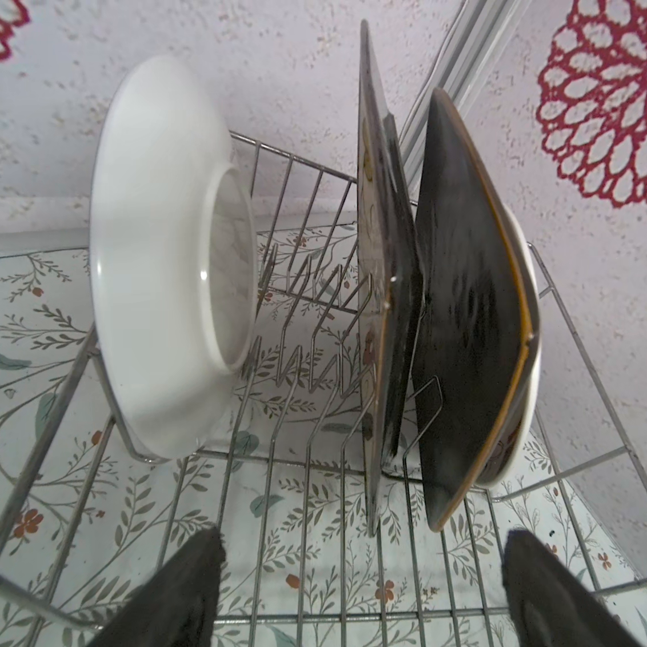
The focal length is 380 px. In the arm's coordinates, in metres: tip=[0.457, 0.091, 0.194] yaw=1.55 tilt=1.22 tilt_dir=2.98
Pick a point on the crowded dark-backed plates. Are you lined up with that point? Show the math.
Crowded dark-backed plates: at (468, 326)
Where the gripper would land if it went straight down: (253, 636)
Gap right in the image ~ 0.055 m
Gap up in the image ~ 0.093 m
Image right, in the arm's axes = (cos(yaw), sin(yaw)) = (cos(1.55), sin(1.55)) = (0.021, 1.000)
Image up, in the arm's axes = (-sin(yaw), cos(yaw)) = (-1.000, 0.021)
Move = gap right * image right + gap up * image up = 0.055 * (0.021, 1.000) + 0.093 * (-1.000, 0.021) = (-0.092, 0.057) m
Goal = tip + move = (0.457, 0.091) + (-0.092, 0.057) = (0.365, 0.148) m
Distance to move = sqrt((-0.092)**2 + 0.057**2) = 0.108 m
Lined up (within 0.02 m)? 0.108 >= 0.02, so no
